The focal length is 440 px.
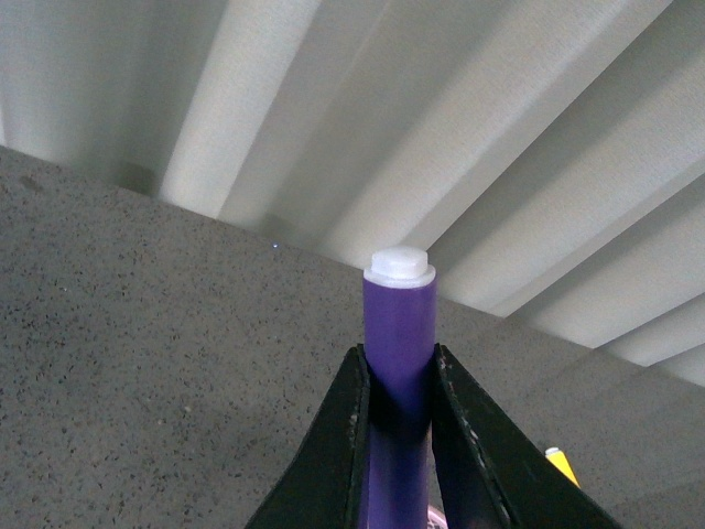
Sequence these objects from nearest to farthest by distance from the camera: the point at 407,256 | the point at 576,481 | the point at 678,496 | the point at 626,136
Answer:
the point at 407,256, the point at 626,136, the point at 576,481, the point at 678,496

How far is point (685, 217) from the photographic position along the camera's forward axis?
44.5cm

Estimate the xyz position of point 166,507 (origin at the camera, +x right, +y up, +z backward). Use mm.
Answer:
(-92, -117, -216)

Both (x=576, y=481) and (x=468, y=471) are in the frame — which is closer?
(x=468, y=471)

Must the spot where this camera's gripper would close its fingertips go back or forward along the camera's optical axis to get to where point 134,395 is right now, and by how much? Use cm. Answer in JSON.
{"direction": "forward", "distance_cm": 13.9}

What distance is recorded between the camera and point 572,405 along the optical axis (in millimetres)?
478

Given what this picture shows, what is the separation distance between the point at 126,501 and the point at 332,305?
0.670 ft

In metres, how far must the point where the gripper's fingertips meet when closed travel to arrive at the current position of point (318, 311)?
0.259

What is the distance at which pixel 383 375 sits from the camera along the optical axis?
8.8 cm

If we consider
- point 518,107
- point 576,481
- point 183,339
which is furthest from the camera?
point 576,481

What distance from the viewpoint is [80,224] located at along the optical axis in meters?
0.290

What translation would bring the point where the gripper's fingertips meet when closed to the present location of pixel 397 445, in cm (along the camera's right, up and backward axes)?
(0.1, -1.6, 0.9)

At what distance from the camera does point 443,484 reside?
7.7cm

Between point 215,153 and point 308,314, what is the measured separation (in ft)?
0.459

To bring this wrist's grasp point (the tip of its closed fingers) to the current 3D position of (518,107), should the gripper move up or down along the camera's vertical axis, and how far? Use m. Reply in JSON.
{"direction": "up", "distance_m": 0.134}

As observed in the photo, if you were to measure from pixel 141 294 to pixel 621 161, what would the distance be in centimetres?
38.2

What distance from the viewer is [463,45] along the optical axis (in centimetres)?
31.2

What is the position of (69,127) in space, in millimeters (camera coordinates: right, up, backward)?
(-198, 100, -305)

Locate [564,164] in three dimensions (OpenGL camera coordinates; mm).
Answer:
(189, 94, -390)

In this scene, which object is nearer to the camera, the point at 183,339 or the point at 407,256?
the point at 407,256

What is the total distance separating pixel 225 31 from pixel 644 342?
640 millimetres

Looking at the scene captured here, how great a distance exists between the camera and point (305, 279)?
0.374 m

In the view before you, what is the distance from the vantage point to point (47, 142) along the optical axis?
306mm

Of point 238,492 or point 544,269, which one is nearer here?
point 238,492

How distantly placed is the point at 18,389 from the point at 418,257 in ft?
0.743

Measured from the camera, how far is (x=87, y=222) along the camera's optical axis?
29.5 cm

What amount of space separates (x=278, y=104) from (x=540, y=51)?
17.4cm
